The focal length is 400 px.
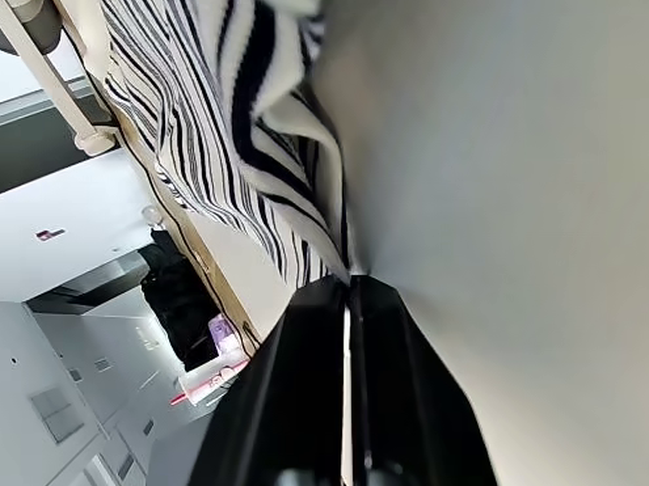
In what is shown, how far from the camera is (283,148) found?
8.6cm

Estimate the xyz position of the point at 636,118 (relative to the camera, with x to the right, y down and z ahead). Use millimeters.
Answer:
(35, -14, 43)

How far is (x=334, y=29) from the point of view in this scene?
75 mm

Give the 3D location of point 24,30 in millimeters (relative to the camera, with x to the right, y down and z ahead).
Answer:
(-412, -292, 597)

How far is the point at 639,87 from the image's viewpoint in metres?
0.041

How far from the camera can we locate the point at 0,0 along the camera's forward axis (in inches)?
22.25

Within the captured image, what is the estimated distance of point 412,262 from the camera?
85mm

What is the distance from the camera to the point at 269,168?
8.7cm

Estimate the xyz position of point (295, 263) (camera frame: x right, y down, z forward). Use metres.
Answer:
(-0.009, 0.007, 0.123)

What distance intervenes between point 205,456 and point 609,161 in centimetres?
6.6

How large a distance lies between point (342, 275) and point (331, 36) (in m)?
0.047

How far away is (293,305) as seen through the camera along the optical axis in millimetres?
78

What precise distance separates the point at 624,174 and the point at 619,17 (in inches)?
0.68

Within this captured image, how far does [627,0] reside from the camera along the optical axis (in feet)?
0.130

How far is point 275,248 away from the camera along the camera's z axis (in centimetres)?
13.1
